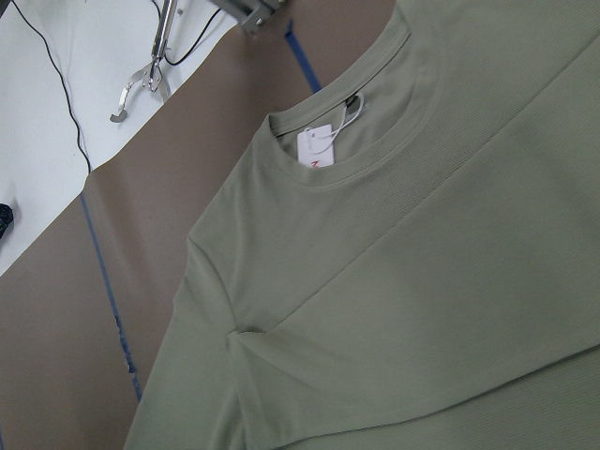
**Looking at this photo, would you say the spot at pixel 478,113 is nearer to the camera than the spot at pixel 245,435? Answer yes or no.**
yes

**Quick one: depth of the spot at pixel 364,50? A rough figure will do.**
roughly 16 inches

**whats closer to the camera the spot at pixel 320,305 or the spot at pixel 131,71**
the spot at pixel 320,305

**Which of the spot at pixel 198,382 or the spot at pixel 349,70 is the shorter distance from the camera?**
the spot at pixel 349,70

